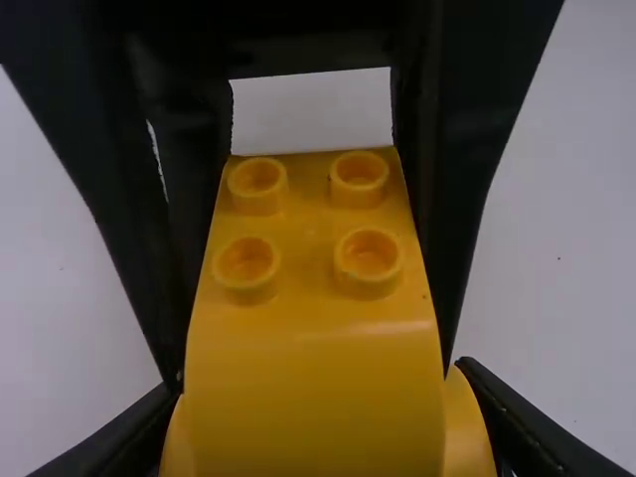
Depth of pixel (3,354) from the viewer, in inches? 4.3 in
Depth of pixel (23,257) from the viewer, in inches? 5.1 in
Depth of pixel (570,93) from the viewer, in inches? 7.2 in
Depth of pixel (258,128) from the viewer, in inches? 6.8 in
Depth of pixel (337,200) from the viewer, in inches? 2.6 in
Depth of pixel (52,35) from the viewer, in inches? 1.9 in
